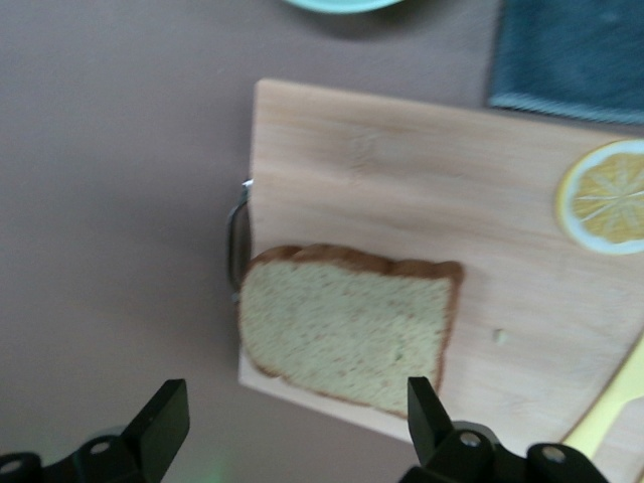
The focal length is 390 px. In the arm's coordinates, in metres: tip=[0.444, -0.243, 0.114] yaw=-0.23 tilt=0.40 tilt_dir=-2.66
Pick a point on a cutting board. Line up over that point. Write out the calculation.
Cutting board: at (394, 178)
Where the gripper would land: (348, 289)
Gap right in the picture: about 0.023 m
Gap up in the picture: about 0.067 m
Picture right, in the arm's axes = (cos(yaw), sin(yaw)) = (cos(-0.23), sin(-0.23)) = (0.974, -0.228)
Picture up, in the arm's axes = (-sin(yaw), cos(yaw)) = (0.228, 0.974)
Move = gap right * picture right + gap up * picture up = 0.023 * (0.974, -0.228) + 0.067 * (0.228, 0.974) = (0.038, 0.060) m
New position = tip + move = (0.444, -0.243) + (0.038, 0.060) = (0.482, -0.183) m
Length of the move = sqrt(0.038^2 + 0.060^2) = 0.071 m
Lined up already (within 0.02 m)? 0.071 >= 0.02, so no
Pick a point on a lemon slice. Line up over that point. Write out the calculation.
Lemon slice: at (600, 193)
Where the gripper would land: (348, 289)
Gap right in the picture: about 0.127 m
Gap up in the picture: about 0.066 m
Picture right, in the arm's axes = (cos(yaw), sin(yaw)) = (cos(-0.23), sin(-0.23)) = (0.974, -0.228)
Picture up, in the arm's axes = (-sin(yaw), cos(yaw)) = (0.228, 0.974)
Move = gap right * picture right + gap up * picture up = 0.127 * (0.974, -0.228) + 0.066 * (0.228, 0.974) = (0.139, 0.035) m
New position = tip + move = (0.444, -0.243) + (0.139, 0.035) = (0.583, -0.208) m
Length of the move = sqrt(0.139^2 + 0.035^2) = 0.143 m
Lined up already (within 0.02 m)? 0.143 >= 0.02, so no
